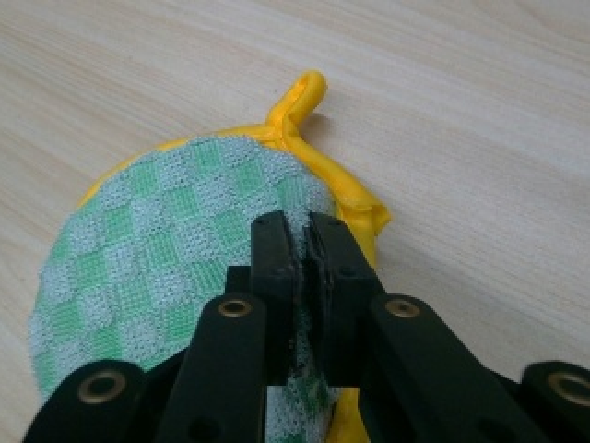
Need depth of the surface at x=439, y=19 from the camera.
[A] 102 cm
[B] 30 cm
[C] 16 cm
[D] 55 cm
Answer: [C]
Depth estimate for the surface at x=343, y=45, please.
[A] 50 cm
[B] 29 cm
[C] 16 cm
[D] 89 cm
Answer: [C]
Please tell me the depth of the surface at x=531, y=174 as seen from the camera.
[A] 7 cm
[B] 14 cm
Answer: [B]
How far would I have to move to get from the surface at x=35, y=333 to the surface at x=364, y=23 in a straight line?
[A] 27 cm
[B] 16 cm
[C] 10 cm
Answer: [B]
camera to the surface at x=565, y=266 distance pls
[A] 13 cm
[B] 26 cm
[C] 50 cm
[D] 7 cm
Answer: [A]
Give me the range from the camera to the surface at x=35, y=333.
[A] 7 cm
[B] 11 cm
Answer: [B]
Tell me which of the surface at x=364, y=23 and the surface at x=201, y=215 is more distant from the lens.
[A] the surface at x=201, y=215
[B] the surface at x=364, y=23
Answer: [B]
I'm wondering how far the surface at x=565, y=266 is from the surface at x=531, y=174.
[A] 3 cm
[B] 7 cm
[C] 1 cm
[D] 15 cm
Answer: [A]
